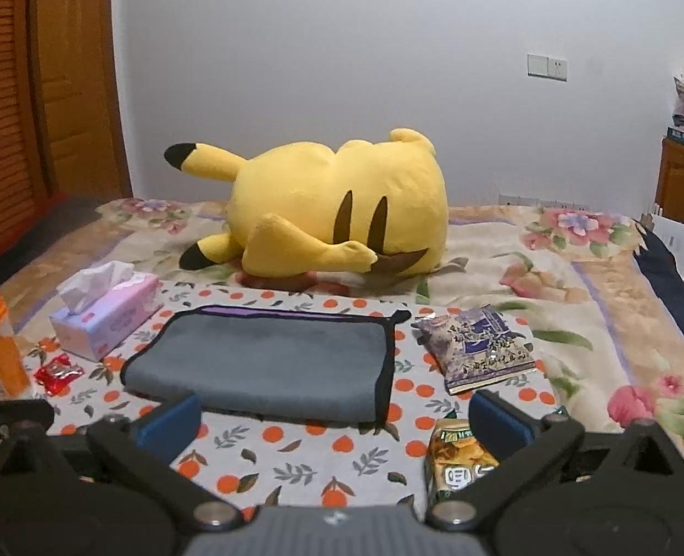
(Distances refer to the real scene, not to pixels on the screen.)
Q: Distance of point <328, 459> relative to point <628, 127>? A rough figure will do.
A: roughly 178 cm
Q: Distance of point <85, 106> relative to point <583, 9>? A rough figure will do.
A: roughly 221 cm
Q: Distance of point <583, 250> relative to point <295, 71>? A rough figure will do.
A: roughly 135 cm
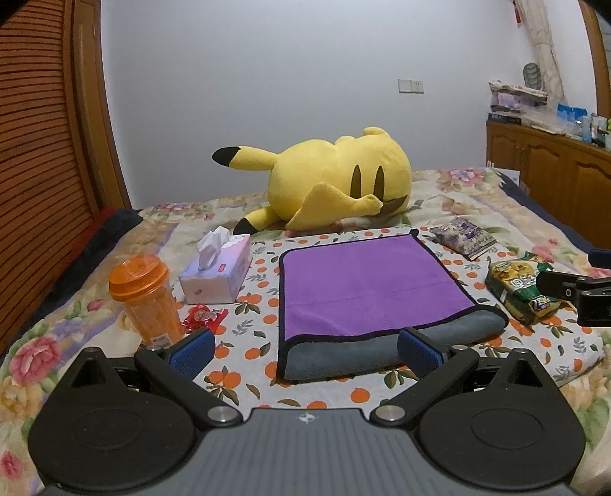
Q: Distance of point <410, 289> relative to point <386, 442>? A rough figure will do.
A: roughly 41 cm
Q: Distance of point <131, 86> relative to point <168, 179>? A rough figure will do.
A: roughly 74 cm
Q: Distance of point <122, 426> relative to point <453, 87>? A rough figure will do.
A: roughly 210 cm
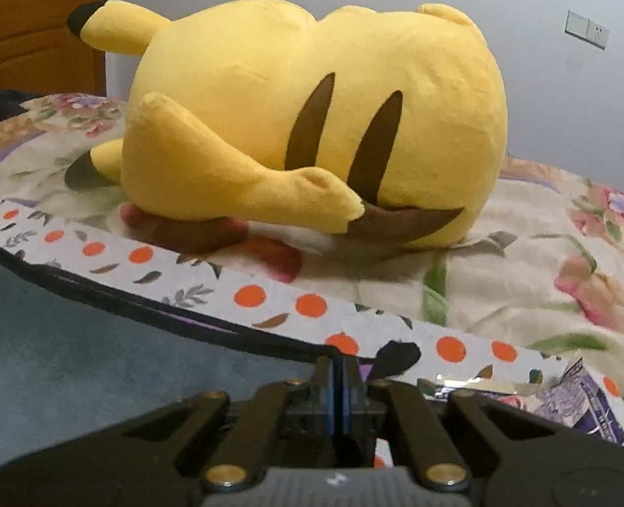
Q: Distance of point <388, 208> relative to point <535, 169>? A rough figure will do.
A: roughly 43 cm
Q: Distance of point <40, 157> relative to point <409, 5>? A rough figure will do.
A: roughly 119 cm
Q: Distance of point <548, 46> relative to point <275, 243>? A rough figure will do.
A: roughly 128 cm
